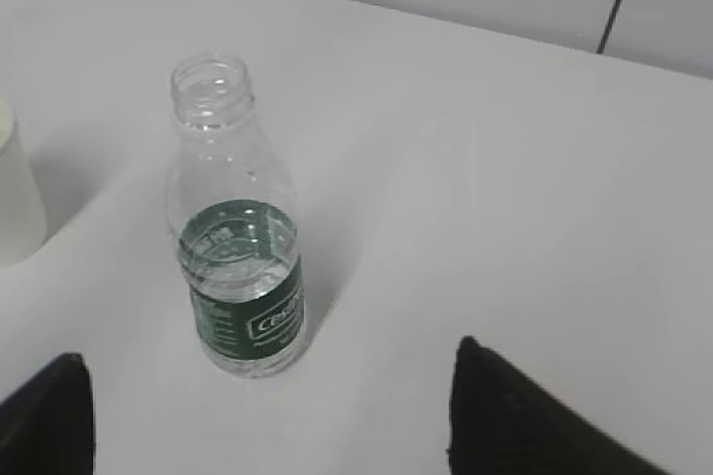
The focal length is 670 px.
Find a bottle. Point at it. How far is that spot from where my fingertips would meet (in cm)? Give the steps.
Where the fingertips would meet: pixel (271, 390), depth ≈ 12.1 cm
Bottle: pixel (230, 199), depth ≈ 26.4 cm
Ahead = object depth − fingertip depth = 26.4 − 12.1 = 14.3 cm
Right of the fingertips ≈ -1.8 cm
Down from the fingertips ≈ -4.5 cm
Total distance = √(ahead² + right² + down²) = √(14.3² + (-1.8)² + (-4.5)²) = 15.1 cm
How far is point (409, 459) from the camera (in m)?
0.322
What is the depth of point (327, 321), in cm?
37.6
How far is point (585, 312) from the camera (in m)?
0.364
